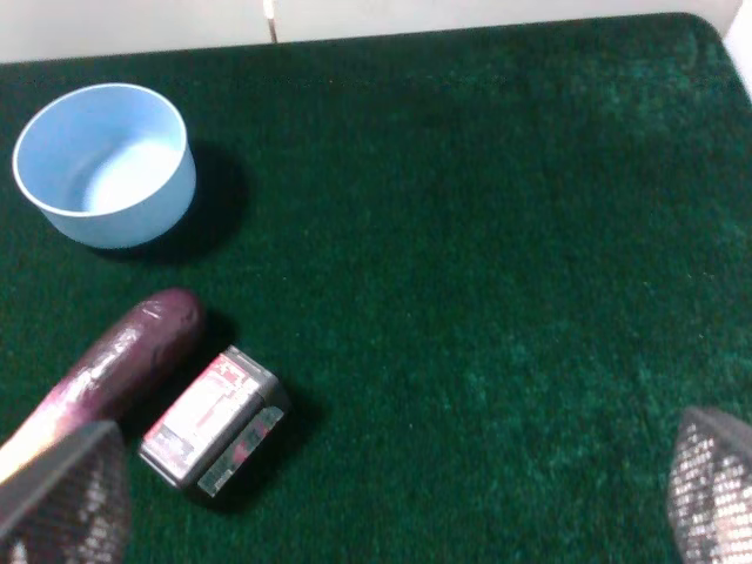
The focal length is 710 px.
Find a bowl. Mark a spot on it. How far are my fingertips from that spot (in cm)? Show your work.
Where the fingertips would meet: pixel (401, 468), depth: about 12.0 cm
Bowl: pixel (102, 159), depth: about 53.5 cm
Forward = object depth - fingertip depth = 53.5 - 12.0 = 41.5 cm
Right of the fingertips: about -20.8 cm
Down from the fingertips: about -12.6 cm
Straight-line distance = sqrt(forward^2 + right^2 + down^2) = sqrt(41.5^2 + (-20.8)^2 + (-12.6)^2) = 48.1 cm
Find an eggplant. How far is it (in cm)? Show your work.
Position in the image: (158, 334)
Edges: (73, 365), (122, 414)
Apparent span = sqrt((122 - 73)^2 + (414 - 365)^2) = 69 px
Actual span: about 4.0 cm
Distance from the camera = focal length * actual span / apparent span = 710 * 4.0 / 69 = 41.2 cm
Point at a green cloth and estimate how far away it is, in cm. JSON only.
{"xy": [476, 237], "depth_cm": 49.7}
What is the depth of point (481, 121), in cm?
54.9
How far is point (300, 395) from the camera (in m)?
0.445
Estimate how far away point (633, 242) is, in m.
0.491
